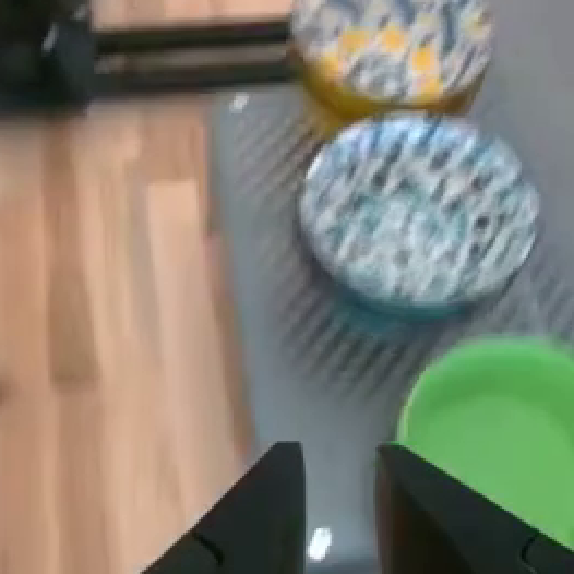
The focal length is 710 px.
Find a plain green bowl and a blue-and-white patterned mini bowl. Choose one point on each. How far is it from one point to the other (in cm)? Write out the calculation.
Plain green bowl: at (518, 417), depth ≈ 39.0 cm
Blue-and-white patterned mini bowl: at (415, 206), depth ≈ 38.1 cm
Gap in the image plane ≈ 12.9 cm
Depth gap = 39.0 − 38.1 = 0.9 cm
Distance = √(gap in the image plane² + depth gap²) = √(12.9² + 0.9²) = 12.9 cm
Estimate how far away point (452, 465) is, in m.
0.374
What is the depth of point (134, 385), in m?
0.543
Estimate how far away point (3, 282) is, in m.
0.575
